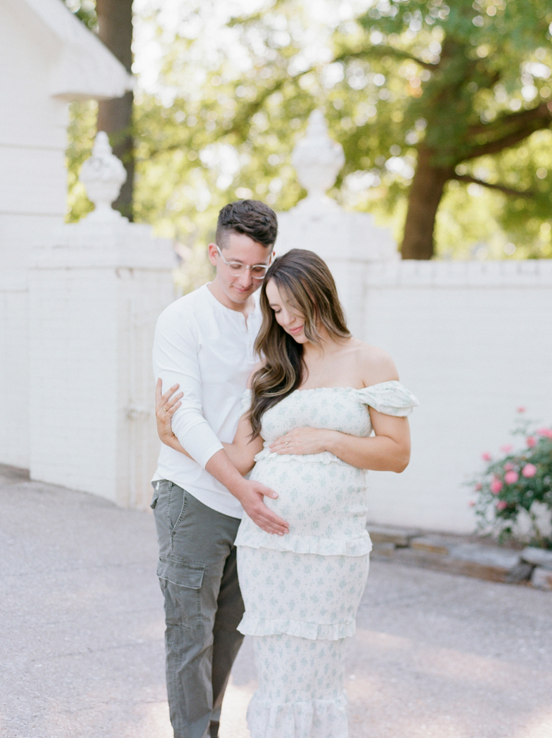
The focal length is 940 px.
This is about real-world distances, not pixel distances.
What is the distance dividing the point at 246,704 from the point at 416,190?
11657 millimetres

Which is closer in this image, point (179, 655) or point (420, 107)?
point (179, 655)

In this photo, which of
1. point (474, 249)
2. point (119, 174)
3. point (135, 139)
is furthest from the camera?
point (474, 249)

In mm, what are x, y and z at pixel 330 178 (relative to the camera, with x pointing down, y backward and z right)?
(-1436, -7079, 413)

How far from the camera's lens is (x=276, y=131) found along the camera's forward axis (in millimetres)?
15641

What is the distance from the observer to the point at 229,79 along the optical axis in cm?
1625

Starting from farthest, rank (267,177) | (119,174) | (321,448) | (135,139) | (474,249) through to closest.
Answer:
(474,249)
(267,177)
(135,139)
(119,174)
(321,448)

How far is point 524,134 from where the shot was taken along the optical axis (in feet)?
47.9

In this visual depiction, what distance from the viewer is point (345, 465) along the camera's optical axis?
9.63 ft

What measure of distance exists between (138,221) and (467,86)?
5589 mm

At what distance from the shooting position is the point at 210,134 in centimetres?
1577

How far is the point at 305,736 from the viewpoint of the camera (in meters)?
2.93

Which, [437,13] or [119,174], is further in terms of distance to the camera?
[437,13]

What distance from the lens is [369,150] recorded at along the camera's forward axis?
50.3 ft

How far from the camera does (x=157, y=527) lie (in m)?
3.16

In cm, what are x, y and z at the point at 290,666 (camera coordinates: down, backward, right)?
(93, -293, 5)

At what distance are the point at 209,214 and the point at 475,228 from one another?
6794mm

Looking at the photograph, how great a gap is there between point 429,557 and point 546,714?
238 centimetres

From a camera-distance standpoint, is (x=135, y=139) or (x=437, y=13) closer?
(x=437, y=13)

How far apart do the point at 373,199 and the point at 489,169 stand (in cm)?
227

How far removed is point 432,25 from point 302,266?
360 inches

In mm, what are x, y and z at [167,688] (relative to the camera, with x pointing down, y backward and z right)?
(1066, -3136, -361)

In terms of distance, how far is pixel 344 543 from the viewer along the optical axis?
2897mm
